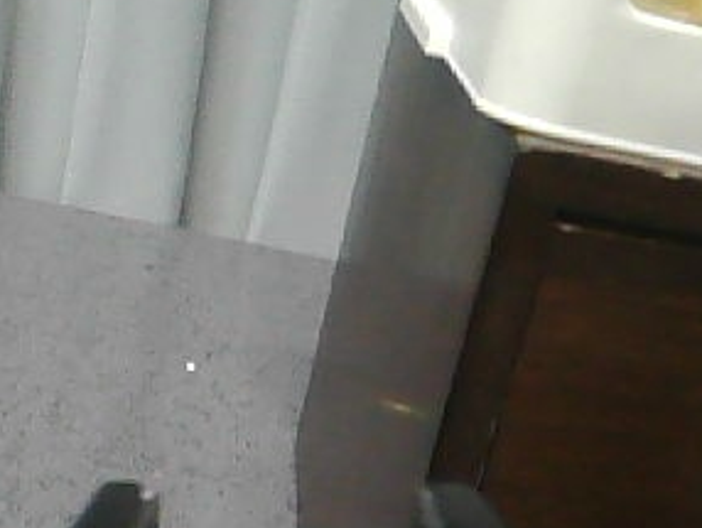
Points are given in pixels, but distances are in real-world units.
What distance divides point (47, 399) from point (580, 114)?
1.165 feet

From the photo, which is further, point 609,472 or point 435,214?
point 435,214

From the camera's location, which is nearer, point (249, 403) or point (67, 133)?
point (249, 403)

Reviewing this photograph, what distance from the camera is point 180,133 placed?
781mm

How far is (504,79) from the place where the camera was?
0.261m

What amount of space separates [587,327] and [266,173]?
0.549 m

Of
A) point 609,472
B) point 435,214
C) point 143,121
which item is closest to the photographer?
point 609,472

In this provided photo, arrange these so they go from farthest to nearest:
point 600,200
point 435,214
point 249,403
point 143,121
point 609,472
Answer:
1. point 143,121
2. point 249,403
3. point 435,214
4. point 609,472
5. point 600,200

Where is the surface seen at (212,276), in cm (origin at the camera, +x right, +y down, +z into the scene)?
(-8.4, 0.7, 72.8)

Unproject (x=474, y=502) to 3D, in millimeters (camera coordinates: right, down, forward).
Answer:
(10, 20, 104)

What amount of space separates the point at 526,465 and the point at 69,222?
21.25 inches

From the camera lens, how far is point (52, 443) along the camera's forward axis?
1.672ft

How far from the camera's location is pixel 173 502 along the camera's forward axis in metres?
0.488

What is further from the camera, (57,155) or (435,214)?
(57,155)

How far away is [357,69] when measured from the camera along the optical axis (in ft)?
2.532

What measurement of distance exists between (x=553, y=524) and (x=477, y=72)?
10.4 cm

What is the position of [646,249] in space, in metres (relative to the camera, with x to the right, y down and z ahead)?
(0.062, -0.003, 0.259)

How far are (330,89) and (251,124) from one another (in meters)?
0.063

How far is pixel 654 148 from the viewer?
25.9cm

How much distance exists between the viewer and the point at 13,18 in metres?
0.760

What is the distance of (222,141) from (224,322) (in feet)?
0.592

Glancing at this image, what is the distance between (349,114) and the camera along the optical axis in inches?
30.82

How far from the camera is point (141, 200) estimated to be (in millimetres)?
793
